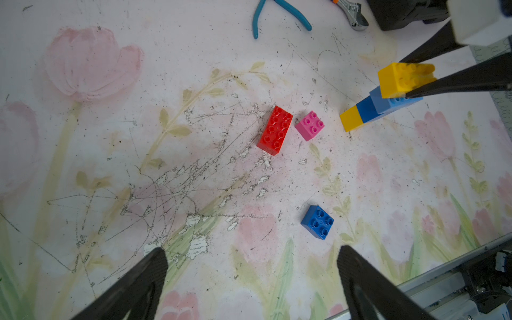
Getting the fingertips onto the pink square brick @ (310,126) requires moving 9.1 cm right, 0.0 cm up and 20.8 cm forward.
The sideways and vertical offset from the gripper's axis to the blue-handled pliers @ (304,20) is 10.0 cm right and 14.9 cm up.
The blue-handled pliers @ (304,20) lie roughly 39.2 cm from the fingertips.
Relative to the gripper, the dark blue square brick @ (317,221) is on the right.
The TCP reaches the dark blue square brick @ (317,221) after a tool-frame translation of 8.8 cm right, 9.7 cm down and 11.7 cm forward.
